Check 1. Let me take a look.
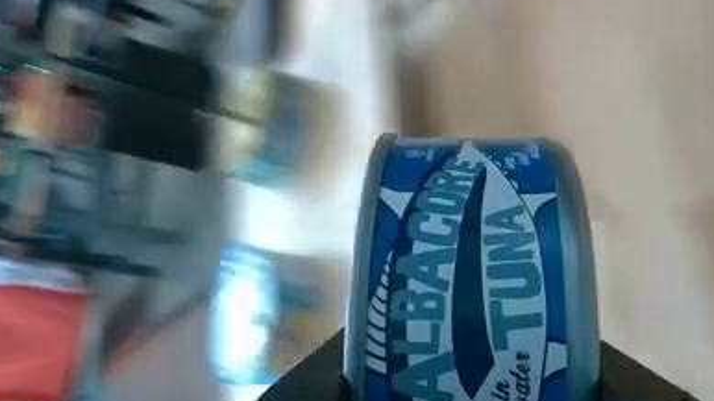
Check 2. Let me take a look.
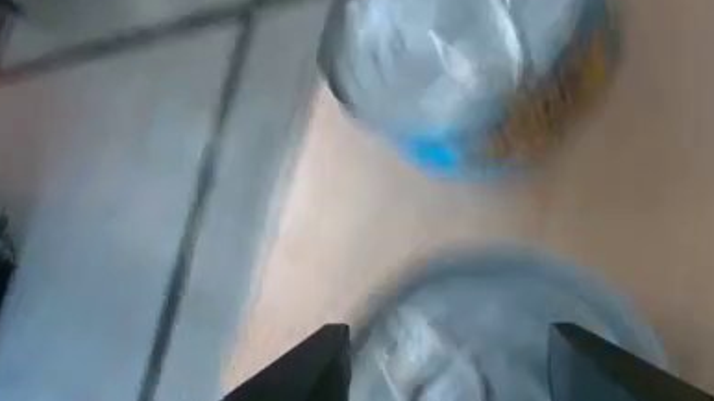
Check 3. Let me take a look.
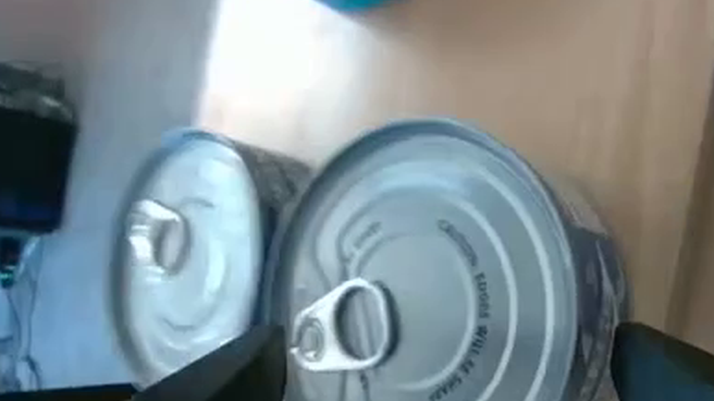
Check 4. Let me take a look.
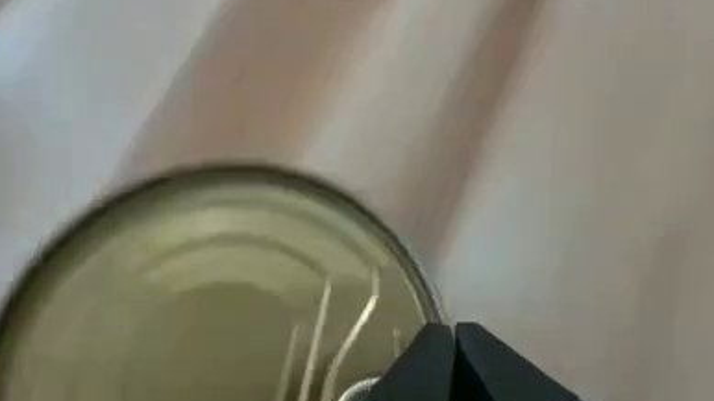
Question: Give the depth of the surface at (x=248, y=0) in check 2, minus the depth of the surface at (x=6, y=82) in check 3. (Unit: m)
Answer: -0.5 m.

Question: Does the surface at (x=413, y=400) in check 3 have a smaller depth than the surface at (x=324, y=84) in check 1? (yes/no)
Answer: Yes.

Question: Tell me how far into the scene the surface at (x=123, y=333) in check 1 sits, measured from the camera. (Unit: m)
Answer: ~4.2 m.

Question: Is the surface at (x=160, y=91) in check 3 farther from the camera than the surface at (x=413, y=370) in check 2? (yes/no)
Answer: Yes.

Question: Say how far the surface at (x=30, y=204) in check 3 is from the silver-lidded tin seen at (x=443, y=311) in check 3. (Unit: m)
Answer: ~2.7 m.

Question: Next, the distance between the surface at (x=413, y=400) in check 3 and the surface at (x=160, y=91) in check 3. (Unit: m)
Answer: ~2.2 m.

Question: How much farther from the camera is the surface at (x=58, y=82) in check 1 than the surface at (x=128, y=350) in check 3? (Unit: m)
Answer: 3.4 m.

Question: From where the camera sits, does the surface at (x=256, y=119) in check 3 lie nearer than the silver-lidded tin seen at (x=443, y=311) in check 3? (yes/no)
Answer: No.

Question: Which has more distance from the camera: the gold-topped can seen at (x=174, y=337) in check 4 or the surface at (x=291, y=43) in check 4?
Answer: The surface at (x=291, y=43) in check 4.

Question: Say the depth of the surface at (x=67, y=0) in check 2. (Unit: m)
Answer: ~3.0 m.

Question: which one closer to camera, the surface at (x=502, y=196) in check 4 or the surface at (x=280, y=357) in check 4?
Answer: The surface at (x=280, y=357) in check 4.

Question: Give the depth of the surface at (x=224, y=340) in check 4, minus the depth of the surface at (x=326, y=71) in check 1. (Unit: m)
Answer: -0.3 m.

